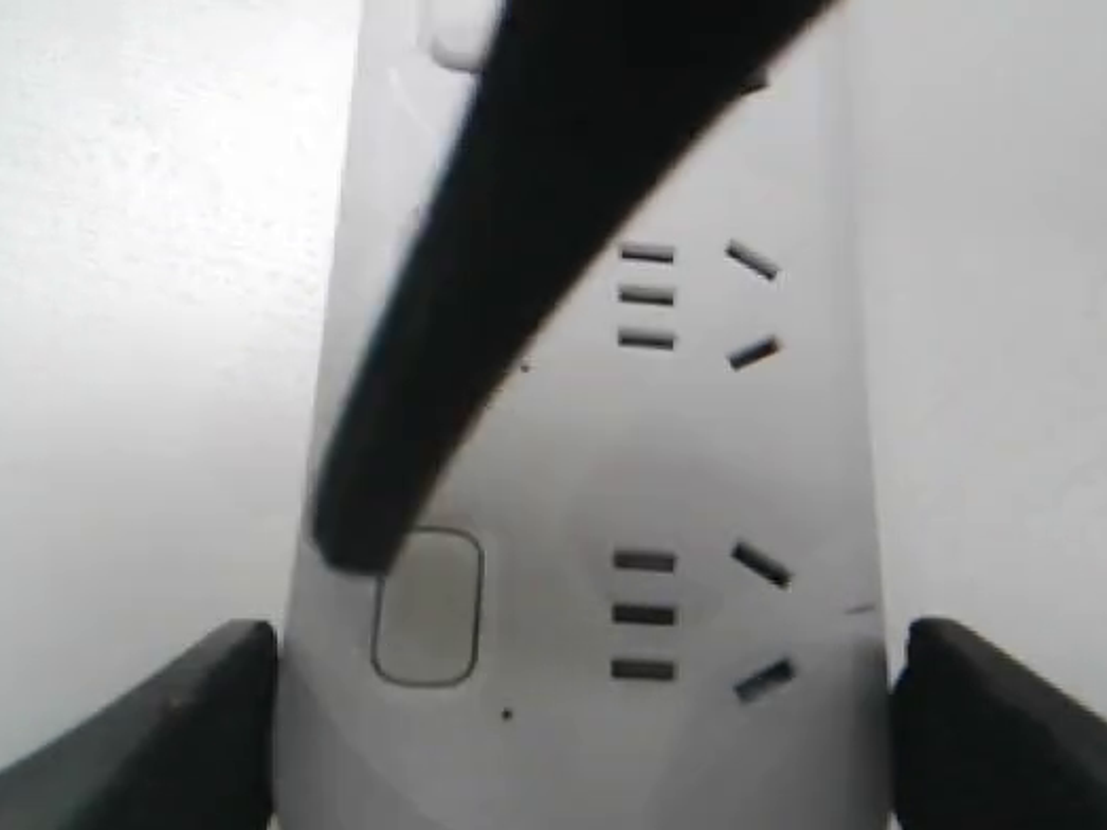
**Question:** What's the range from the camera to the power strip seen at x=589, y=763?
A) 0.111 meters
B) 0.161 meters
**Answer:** A

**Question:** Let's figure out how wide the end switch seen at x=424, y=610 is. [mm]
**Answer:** 11 millimeters

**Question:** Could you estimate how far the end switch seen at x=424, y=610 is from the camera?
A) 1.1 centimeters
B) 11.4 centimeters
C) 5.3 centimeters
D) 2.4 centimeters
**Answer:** B

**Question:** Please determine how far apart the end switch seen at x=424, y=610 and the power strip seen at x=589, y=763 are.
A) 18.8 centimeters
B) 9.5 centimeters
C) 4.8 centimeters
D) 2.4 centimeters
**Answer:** D

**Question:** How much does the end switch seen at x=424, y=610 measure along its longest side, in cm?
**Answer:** 1.7 centimeters

